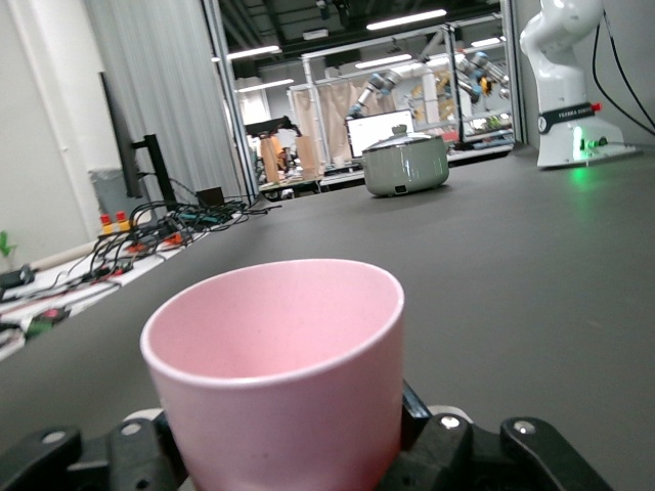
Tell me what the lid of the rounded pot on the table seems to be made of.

Glass, with a metal rim

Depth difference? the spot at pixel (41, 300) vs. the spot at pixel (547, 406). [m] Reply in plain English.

That's about 0.517 m.

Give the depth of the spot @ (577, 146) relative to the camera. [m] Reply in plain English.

Looks like 0.964 m.

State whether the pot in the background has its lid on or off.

Lid on

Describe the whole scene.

A pink cup is held close to the camera by a black gripper above a dark grey tabletop. Further back on the table are a lidded greenish-grey pot and the base of a white robot arm with a glowing green light. To the left are a monitor and a tangle of cables, and behind is a workshop with metal frames, more robot arms and bright ceiling lights.

